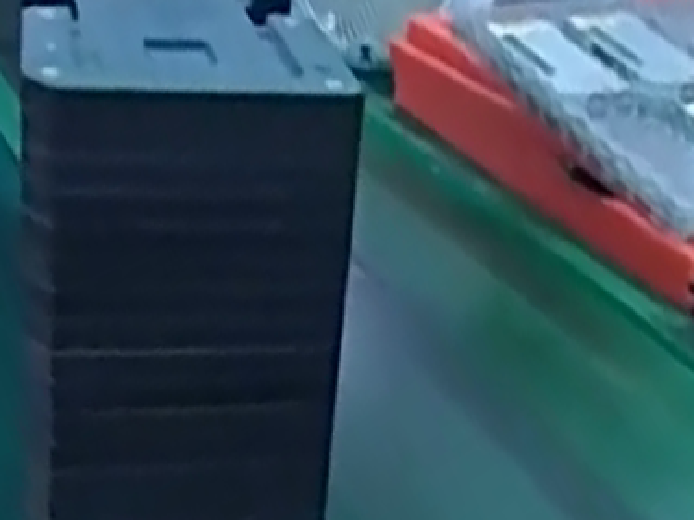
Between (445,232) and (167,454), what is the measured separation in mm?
712

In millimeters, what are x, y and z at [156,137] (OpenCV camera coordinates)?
(-61, -39, 453)

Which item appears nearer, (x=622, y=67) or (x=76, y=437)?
(x=76, y=437)

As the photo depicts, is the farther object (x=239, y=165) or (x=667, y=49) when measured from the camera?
(x=667, y=49)

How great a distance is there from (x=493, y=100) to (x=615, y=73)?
40.2cm

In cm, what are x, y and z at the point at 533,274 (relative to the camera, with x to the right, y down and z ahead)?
(15.7, 1.2, 118.2)

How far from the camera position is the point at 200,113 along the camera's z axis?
453 millimetres

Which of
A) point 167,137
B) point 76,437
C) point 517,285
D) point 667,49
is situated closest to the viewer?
point 167,137

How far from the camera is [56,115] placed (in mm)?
446

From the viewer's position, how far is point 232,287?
487 millimetres

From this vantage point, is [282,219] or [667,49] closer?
[282,219]

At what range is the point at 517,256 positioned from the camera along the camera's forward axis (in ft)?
3.943

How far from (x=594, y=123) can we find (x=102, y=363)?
2.444ft

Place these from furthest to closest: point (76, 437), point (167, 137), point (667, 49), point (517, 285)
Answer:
point (667, 49)
point (517, 285)
point (76, 437)
point (167, 137)

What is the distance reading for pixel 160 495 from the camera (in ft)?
1.700

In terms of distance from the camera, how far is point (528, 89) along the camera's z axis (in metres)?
1.203

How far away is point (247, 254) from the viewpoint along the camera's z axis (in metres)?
0.482

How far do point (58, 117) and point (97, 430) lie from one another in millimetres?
121

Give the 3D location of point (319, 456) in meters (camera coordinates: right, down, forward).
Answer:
(-0.010, 0.072, 0.517)

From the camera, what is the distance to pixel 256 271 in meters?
0.486

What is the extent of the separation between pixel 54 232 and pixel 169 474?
0.105 metres

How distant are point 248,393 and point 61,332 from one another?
7.0 cm

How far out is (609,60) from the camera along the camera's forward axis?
1.285 meters
